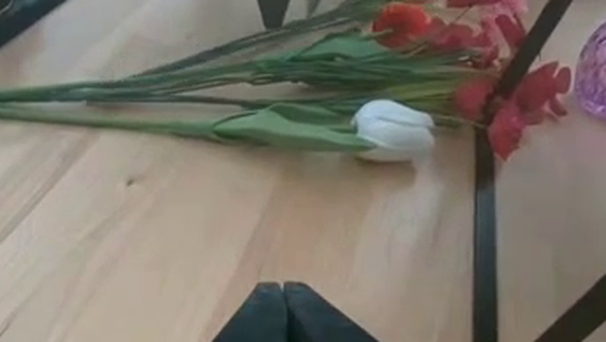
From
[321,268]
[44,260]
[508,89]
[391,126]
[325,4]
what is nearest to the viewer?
[44,260]

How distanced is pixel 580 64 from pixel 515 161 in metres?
0.119

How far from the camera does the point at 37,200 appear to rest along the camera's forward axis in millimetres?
243

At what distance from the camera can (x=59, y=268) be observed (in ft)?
0.721

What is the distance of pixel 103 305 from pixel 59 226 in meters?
0.046

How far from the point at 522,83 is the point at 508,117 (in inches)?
0.89

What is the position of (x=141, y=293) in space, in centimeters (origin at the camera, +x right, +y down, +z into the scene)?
(-6.5, 4.9, 22.1)

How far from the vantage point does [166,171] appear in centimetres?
27.6

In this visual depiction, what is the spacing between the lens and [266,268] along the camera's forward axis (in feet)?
0.809

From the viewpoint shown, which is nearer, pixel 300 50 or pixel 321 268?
pixel 321 268

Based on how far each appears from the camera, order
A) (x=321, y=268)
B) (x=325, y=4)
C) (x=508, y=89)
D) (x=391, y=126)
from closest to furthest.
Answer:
(x=321, y=268) → (x=391, y=126) → (x=508, y=89) → (x=325, y=4)

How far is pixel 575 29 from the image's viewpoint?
1.668ft

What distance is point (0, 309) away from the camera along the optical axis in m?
0.200

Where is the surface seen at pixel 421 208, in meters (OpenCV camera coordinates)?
(0.059, 0.020, 0.300)

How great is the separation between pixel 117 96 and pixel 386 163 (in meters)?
0.151

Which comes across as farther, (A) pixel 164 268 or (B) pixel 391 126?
(B) pixel 391 126

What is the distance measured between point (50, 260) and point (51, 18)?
0.657 feet

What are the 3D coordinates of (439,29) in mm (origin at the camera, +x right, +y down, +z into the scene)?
(86, -91, 394)

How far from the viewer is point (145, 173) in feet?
0.890

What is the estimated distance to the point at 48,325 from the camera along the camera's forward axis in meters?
0.200

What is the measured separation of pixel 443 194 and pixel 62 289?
7.77 inches

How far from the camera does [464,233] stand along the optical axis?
0.966 ft
